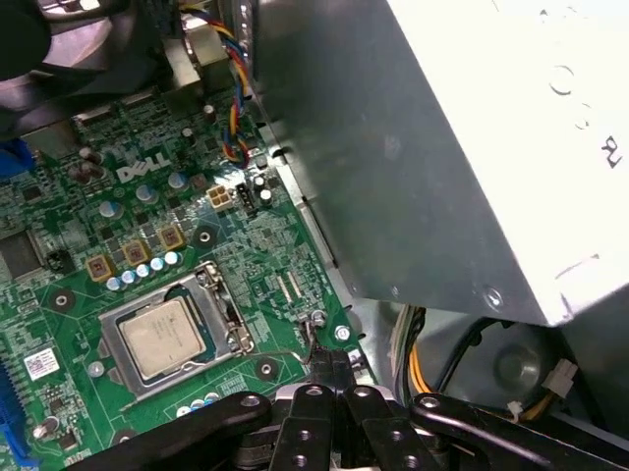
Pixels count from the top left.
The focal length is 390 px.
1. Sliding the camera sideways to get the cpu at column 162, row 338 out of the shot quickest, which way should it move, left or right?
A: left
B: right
B
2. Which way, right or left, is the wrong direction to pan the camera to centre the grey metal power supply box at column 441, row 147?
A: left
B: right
A
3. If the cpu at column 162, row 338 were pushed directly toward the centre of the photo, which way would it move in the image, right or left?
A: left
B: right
B
